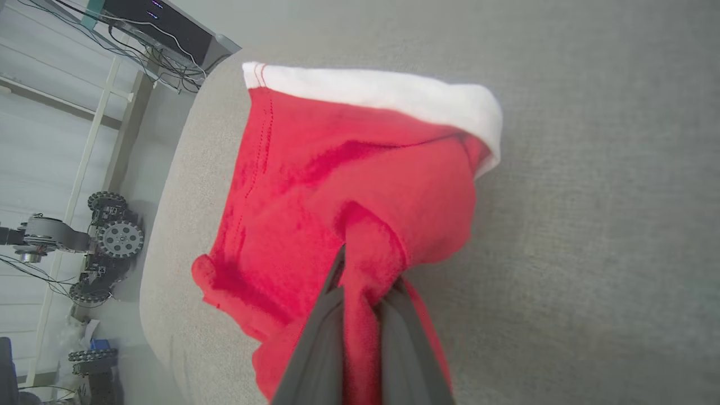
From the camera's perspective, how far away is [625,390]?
100 millimetres

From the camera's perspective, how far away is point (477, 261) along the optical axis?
0.471 ft

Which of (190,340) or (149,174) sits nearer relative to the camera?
(190,340)

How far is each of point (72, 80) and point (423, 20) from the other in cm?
211.6

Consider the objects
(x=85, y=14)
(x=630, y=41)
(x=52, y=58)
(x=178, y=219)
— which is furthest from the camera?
(x=52, y=58)

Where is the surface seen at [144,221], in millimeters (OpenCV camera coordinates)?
(-1051, 100, 1342)

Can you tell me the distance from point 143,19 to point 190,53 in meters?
0.20

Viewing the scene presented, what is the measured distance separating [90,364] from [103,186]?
3.283ft

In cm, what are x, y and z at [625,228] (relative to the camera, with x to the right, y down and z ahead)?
(11.4, 1.2, 11.5)

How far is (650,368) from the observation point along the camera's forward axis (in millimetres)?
98

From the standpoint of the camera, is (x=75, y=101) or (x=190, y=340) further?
(x=75, y=101)

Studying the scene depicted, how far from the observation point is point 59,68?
1404 millimetres

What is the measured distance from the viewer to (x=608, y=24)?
147mm

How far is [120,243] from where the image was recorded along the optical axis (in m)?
1.27

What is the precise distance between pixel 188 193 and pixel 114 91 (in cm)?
184.4

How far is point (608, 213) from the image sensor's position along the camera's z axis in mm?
120

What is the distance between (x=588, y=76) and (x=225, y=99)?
42.8 centimetres

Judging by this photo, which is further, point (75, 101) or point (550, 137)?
point (75, 101)

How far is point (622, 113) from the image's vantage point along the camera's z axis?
129 millimetres

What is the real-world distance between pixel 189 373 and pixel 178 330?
0.05 meters

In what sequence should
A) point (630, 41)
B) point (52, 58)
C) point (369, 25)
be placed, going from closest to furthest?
1. point (630, 41)
2. point (369, 25)
3. point (52, 58)

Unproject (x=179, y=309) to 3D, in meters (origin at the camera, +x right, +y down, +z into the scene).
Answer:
(-0.200, 0.121, 0.305)

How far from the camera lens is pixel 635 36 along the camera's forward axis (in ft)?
0.45
